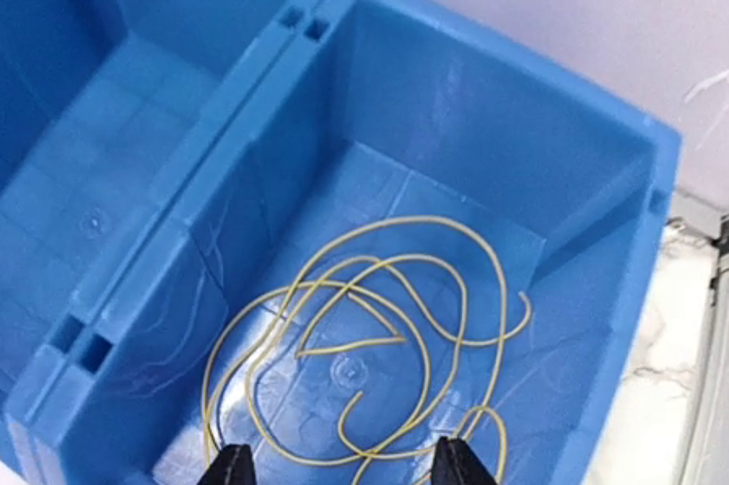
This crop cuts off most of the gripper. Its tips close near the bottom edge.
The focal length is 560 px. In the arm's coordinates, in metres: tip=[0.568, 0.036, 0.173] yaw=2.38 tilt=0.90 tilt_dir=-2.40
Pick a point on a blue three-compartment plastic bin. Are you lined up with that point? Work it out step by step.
Blue three-compartment plastic bin: pixel (116, 100)
Spot straight below the gripper: (315, 449)
Gap right in the image: about -0.116 m
Gap up in the image: about 0.184 m
Image right, in the arm's axes = (cos(yaw), sin(yaw)) = (cos(2.38), sin(2.38)) = (-0.724, 0.690)
Image up, in the arm's axes = (-sin(yaw), cos(yaw)) = (-0.690, -0.724)
Move = gap right * image right + gap up * image up = -0.116 * (-0.724, 0.690) + 0.184 * (-0.690, -0.724) = (-0.043, -0.213) m
Goal = tip + move = (0.568, 0.036) + (-0.043, -0.213) = (0.525, -0.177) m
Distance to move = sqrt((-0.043)^2 + (-0.213)^2) = 0.217 m
Lined up (within 0.02 m)? 0.217 >= 0.02, so no
